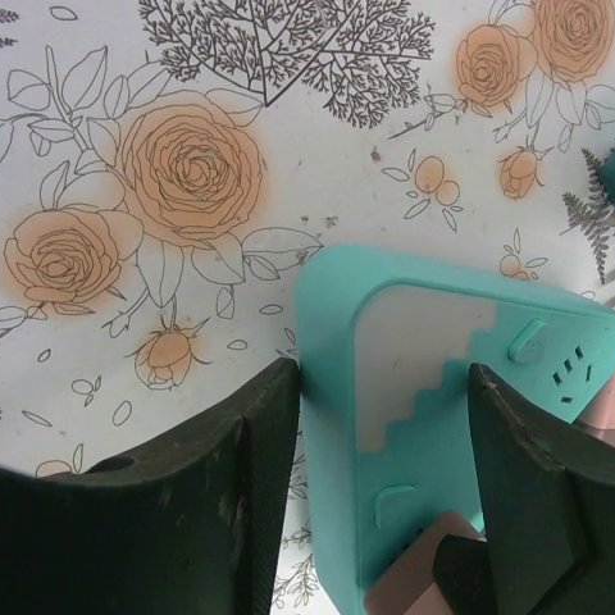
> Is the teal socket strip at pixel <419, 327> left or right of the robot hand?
right
